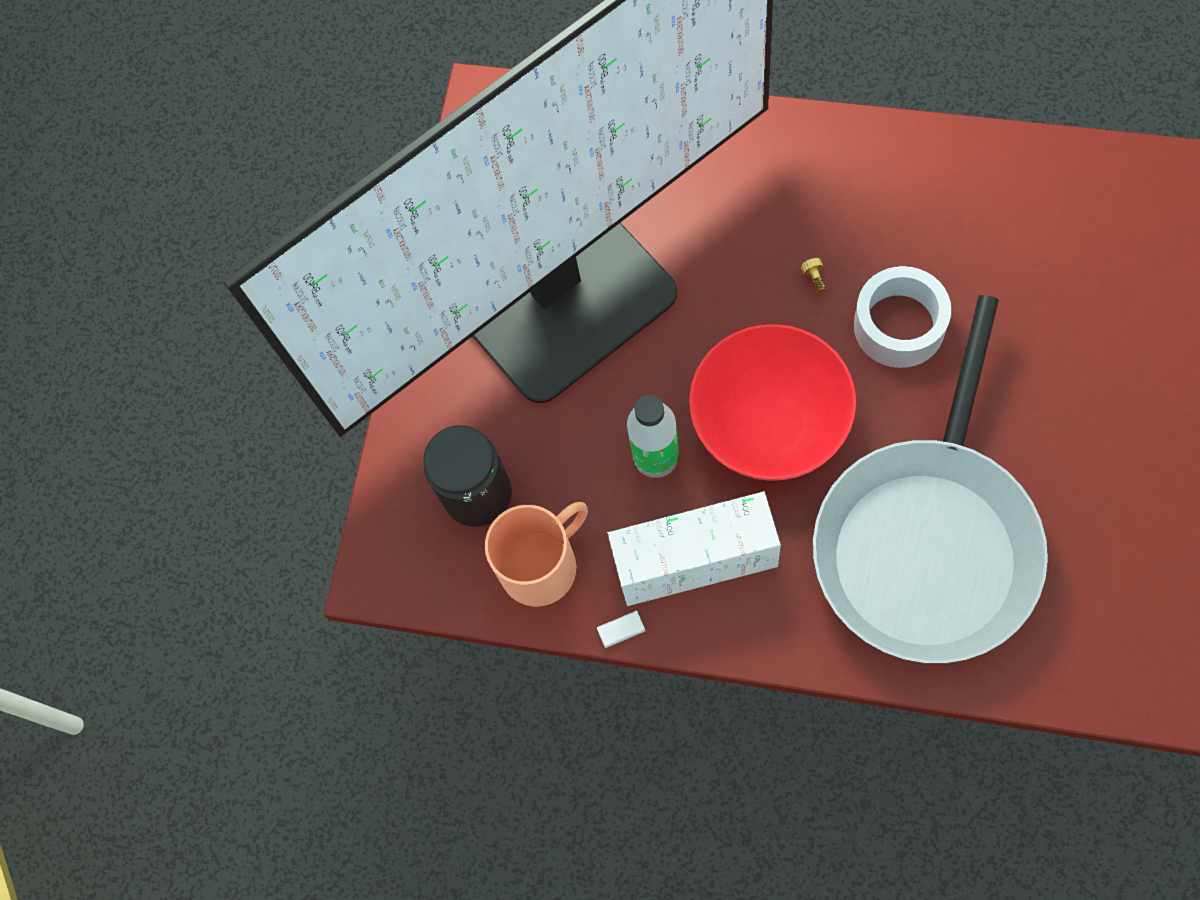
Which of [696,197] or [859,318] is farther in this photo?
[696,197]

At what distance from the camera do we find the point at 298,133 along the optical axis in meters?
2.612

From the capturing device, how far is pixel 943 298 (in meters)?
1.611

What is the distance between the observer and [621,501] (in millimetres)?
1617

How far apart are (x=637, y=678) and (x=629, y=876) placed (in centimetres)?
29.2

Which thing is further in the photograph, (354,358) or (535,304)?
(535,304)

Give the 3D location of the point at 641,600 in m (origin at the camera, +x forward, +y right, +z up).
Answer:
(1.569, 0.044, -0.161)

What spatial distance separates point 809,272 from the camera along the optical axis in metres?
1.676

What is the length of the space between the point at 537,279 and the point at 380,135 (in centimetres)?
111.8

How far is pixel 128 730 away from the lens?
7.494 feet

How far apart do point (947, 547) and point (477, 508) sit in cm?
50.3

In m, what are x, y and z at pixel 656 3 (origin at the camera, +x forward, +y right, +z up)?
(1.323, 0.051, 0.403)

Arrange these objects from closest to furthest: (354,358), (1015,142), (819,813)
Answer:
1. (354,358)
2. (1015,142)
3. (819,813)

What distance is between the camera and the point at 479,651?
227.8 centimetres

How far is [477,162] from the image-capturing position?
1327mm

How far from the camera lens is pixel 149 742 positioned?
7.465 ft

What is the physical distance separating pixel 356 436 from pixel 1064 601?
125.9cm
